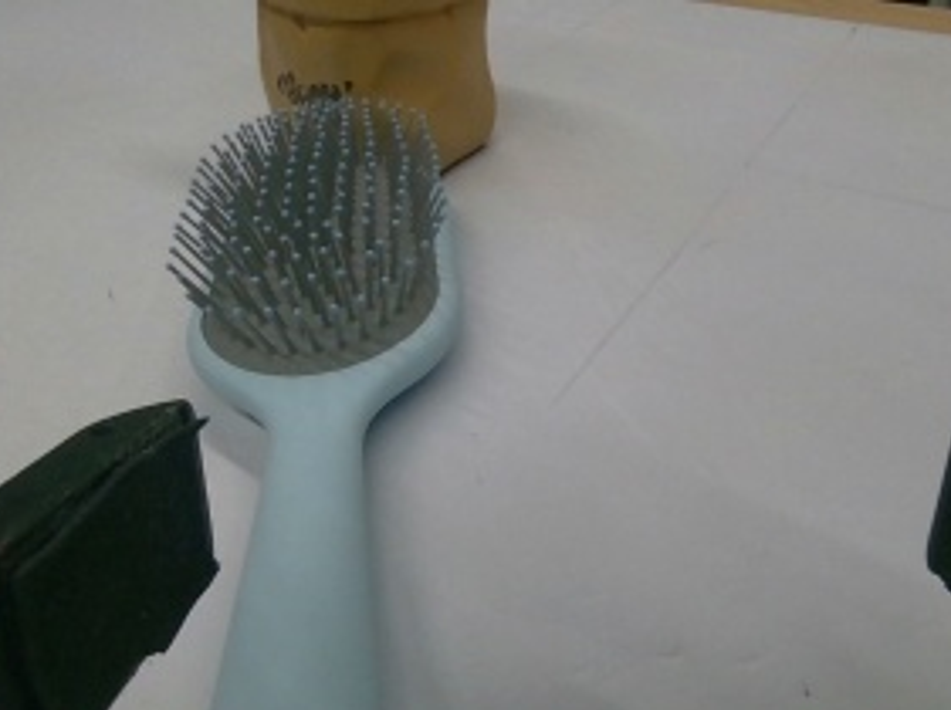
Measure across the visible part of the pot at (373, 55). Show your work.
True size ≈ 8.0 cm
Opposite edges: (265, 84), (492, 84)
Size in pixels = 492 − 265 = 227 px
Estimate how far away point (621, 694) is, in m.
0.13
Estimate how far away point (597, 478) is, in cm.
16.9
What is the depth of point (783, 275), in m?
0.22
